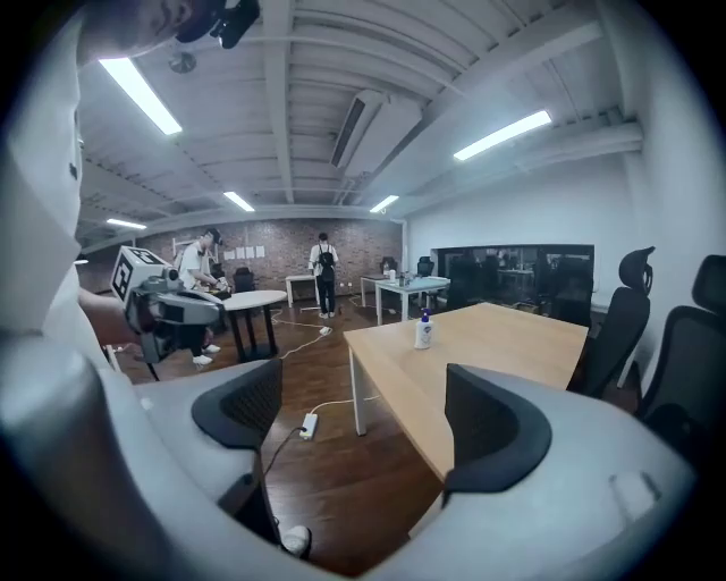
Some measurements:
[request] Checking: how far is the spot at column 317, row 250 from my camera right now? Reply in plain English.
[reply] From the lens, the spot at column 317, row 250 is about 2.99 m away.
[request] Answer this for the image: the spot at column 424, row 135 closer to the camera than the spot at column 326, row 438?
[reply] no
[request] What distance is the spot at column 408, row 238 from the camera at? Reply in plain English.
[reply] From where the picture was taken, the spot at column 408, row 238 is about 4.50 m away.
[request] What depth would a depth sensor at the camera report for the spot at column 252, row 199? Reply in plain English.
[reply] The camera is separated from the spot at column 252, row 199 by 3.27 m.
[request] Along the viewing direction, how far away is the spot at column 227, row 335? Reply in plain English.
[reply] The distance from the camera to the spot at column 227, row 335 is 2.23 m.
[request] Find the depth of the spot at column 293, row 150. Reply in plain English.
[reply] Looking through the camera, the spot at column 293, row 150 is about 1.92 m away.
